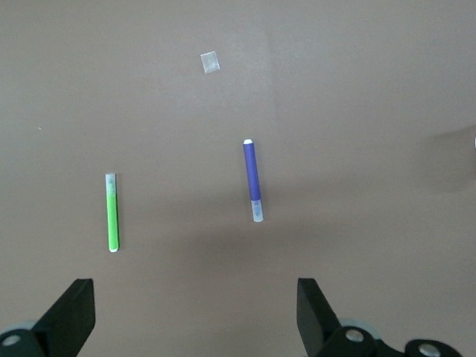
Q1. Would swinging the camera left bring the green pen at column 109, row 178 closer to the middle of the image?
A1. yes

Q2. If I draw an arrow from the green pen at column 109, row 178 to the gripper, does it point right or left?
A2. right

Q3. Taking rightward in the camera view as positive, is the sideways position of the purple-blue pen at column 247, row 143 minus that of the gripper positive or negative?
A3. positive

